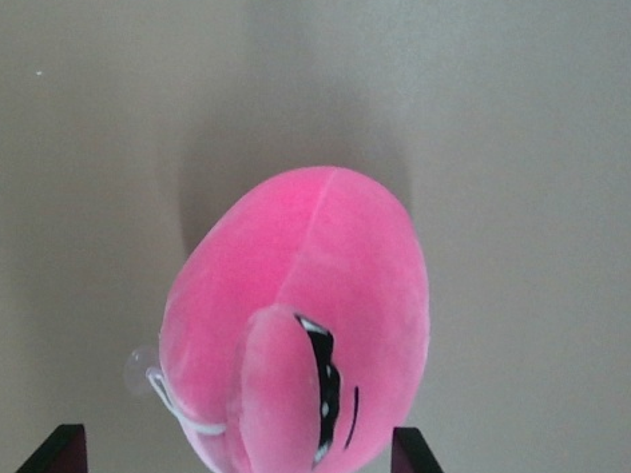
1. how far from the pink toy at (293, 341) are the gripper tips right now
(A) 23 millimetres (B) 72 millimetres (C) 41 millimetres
(C)
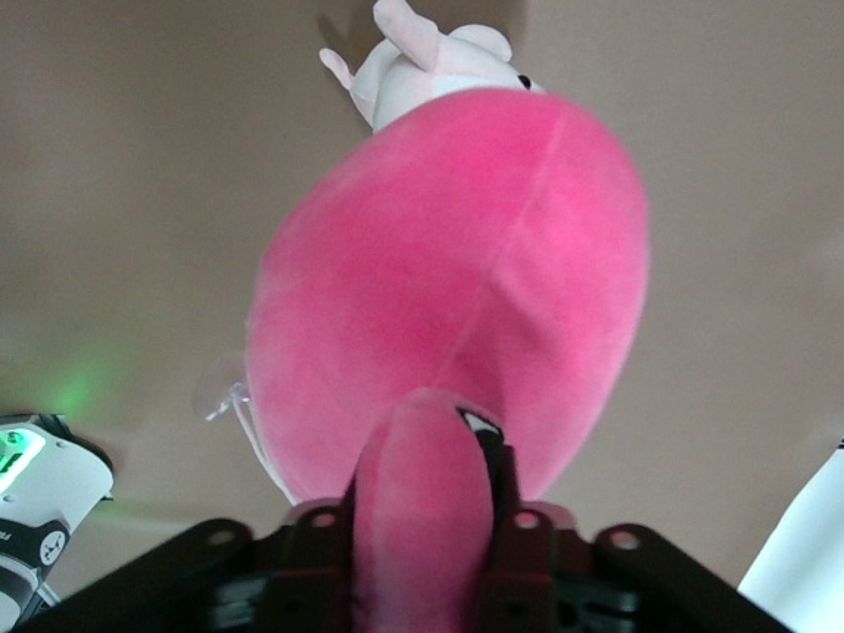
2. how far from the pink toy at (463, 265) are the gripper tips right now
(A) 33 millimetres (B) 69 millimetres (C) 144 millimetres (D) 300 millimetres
(B)
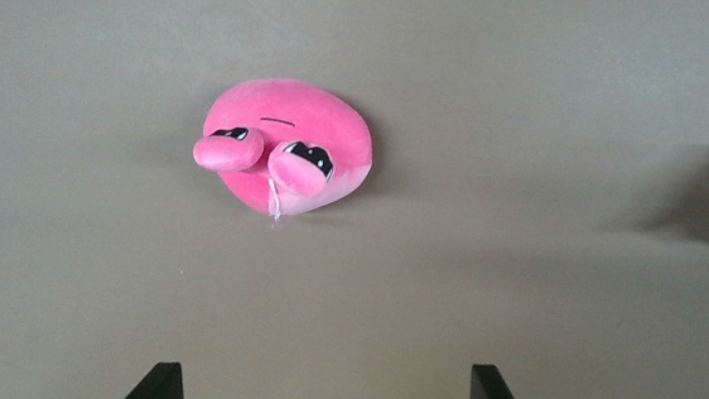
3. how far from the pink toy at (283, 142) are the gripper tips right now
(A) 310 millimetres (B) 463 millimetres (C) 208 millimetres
(A)
